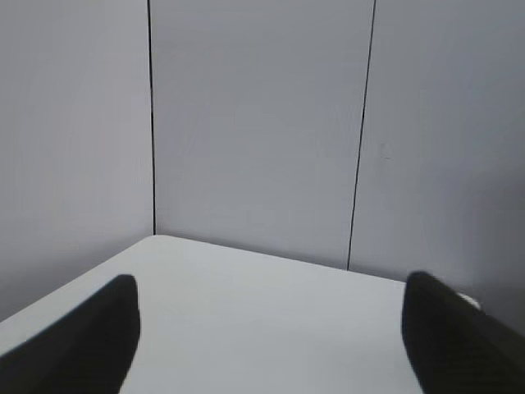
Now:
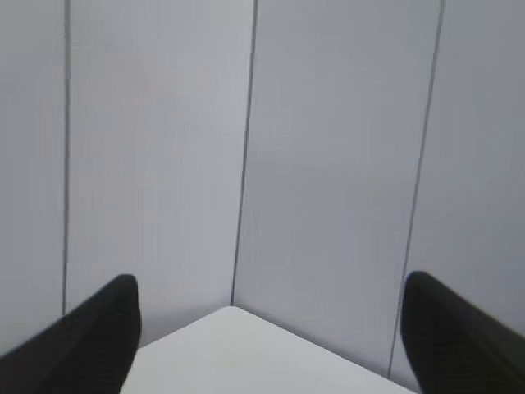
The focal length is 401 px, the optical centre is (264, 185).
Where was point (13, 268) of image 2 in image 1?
out of view
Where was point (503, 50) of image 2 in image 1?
out of view
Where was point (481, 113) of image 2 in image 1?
out of view
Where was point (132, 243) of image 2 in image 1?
out of view
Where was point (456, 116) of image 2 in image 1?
out of view
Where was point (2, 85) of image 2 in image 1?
out of view
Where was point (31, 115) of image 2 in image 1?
out of view
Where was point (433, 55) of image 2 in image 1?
out of view
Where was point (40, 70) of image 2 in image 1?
out of view
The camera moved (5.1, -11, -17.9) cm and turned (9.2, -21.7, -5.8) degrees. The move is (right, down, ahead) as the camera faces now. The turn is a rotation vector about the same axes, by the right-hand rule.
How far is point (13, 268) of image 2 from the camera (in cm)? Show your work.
Match in image 1: out of view, so can't triangulate
Estimated depth ≈ 49.1 cm
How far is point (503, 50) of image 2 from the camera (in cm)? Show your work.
Match in image 1: out of view, so can't triangulate
Estimated depth ≈ 50.8 cm
